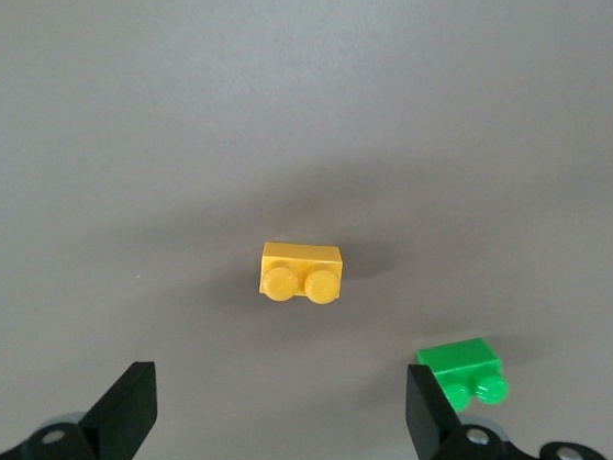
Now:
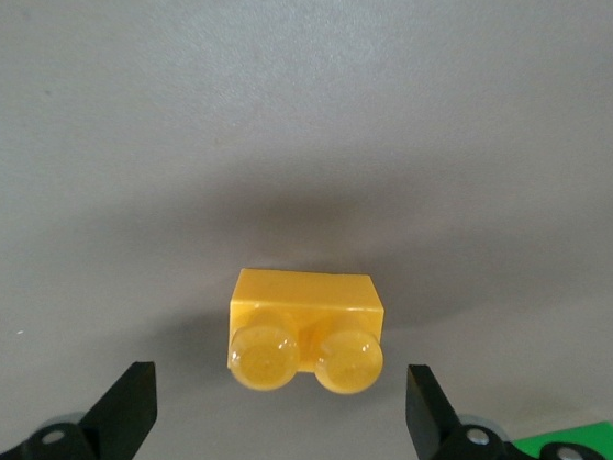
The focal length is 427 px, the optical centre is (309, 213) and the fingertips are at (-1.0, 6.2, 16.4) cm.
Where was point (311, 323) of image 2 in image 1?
[304, 268]
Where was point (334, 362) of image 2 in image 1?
[315, 287]
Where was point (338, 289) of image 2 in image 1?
[319, 252]
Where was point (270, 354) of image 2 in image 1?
[284, 282]
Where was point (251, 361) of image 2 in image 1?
[273, 286]
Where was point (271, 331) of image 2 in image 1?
[284, 270]
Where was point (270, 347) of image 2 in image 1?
[284, 279]
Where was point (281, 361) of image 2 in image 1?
[289, 286]
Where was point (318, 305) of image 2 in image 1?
[308, 260]
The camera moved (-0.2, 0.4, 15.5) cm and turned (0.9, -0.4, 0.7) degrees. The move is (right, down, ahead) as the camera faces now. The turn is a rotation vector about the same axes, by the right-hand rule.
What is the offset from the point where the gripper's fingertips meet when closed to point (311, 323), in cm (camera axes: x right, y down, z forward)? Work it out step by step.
In image 1: (304, 268)
Lens distortion: small
With the camera's turn undone = (304, 268) rotated by (-0.9, 0.4, -0.7) degrees = (308, 275)
Disparity in y = 275 − 323 = -48 px
Pixels from centre = 275 − 213 = 62 px
Depth = (focal length × move down − pixels from centre × move ahead) / disparity = (427 × 0.4 − 62 × 15.5) / (-48) = (170.8 − 961) / (-48) = -790.2 / (-48) = 16.5 cm
Right of the camera = (x − centre x) × depth / focal length = (311 − 309) × 16.5 / 427 = 0.1 cm
Down from the camera = (y − centre y) × depth / focal length = (323 − 213) × 16.5 / 427 = 4.3 cm
From the fingertips = (right, down, depth) − fingertips = (0.1, 4.3, 16.5) − (-1.0, 6.2, 16.4) = (1.1, -1.9, 0.1) cm
Between the fingers? no
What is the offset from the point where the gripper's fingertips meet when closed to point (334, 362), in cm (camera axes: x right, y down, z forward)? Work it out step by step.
In image 1: (315, 287)
Lens distortion: small
With the camera's turn undone = (315, 287) rotated by (-0.9, 0.4, -0.7) degrees = (319, 294)
Disparity in y = 294 − 362 = -68 px
Pixels from centre = 294 − 213 = 81 px
Depth = (focal length × move down − pixels from centre × move ahead) / disparity = (427 × 0.4 − 81 × 15.5) / (-68) = (170.8 − 1255.5) / (-68) = -1084.7 / (-68) = 16.0 cm
Right of the camera = (x − centre x) × depth / focal length = (334 − 309) × 16.0 / 427 = 0.9 cm
Down from the camera = (y − centre y) × depth / focal length = (362 − 213) × 16.0 / 427 = 5.6 cm
From the fingertips = (right, down, depth) − fingertips = (0.9, 5.6, 16.0) − (-1.0, 6.2, 16.4) = (1.9, -0.6, -0.4) cm
Between the fingers? yes
